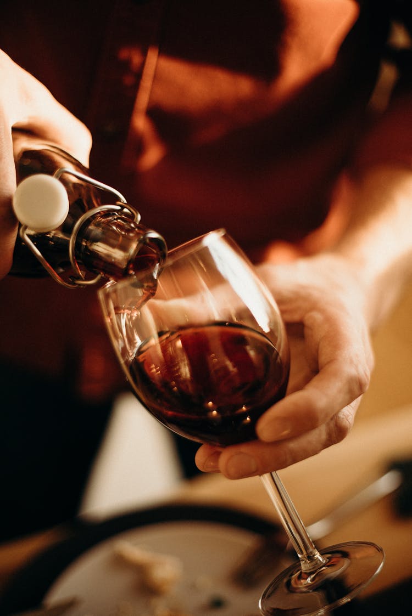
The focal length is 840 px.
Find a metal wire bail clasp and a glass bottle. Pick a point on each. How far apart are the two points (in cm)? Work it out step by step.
Metal wire bail clasp: pixel (75, 230), depth: about 41.7 cm
Glass bottle: pixel (76, 222), depth: about 43.4 cm
Offset across the image: about 0.6 cm
Depth offset = 43.4 - 41.7 = 1.7 cm
Straight-line distance = sqrt(offset across the image^2 + depth offset^2) = sqrt(0.6^2 + 1.7^2) = 1.8 cm
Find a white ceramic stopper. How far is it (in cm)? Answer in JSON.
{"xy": [40, 203], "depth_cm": 39.4}
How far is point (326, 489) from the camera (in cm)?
56.8
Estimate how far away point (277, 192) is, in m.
0.650
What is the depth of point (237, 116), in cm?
59.8
